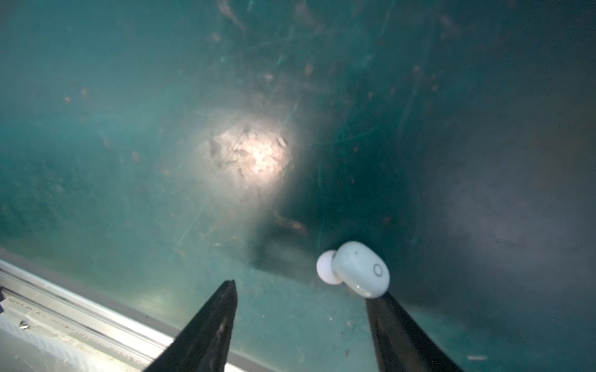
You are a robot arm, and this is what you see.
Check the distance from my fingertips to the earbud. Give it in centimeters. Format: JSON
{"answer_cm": 2.8}

